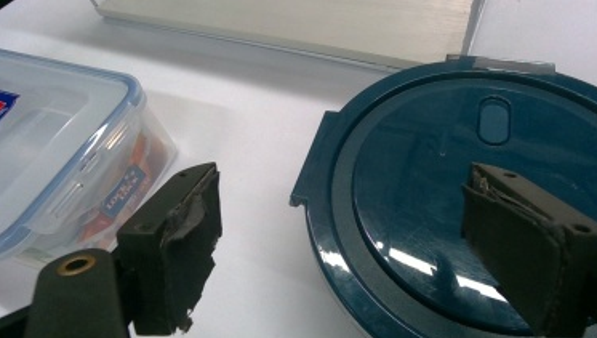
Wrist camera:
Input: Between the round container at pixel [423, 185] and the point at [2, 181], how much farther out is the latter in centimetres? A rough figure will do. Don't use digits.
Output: Five centimetres
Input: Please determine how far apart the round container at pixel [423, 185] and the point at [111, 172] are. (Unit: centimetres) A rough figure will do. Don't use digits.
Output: Eighteen centimetres
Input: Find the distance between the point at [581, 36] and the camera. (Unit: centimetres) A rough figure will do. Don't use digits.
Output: Twenty-six centimetres
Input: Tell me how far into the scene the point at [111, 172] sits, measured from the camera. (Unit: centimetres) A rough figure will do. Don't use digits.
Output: Twenty-one centimetres
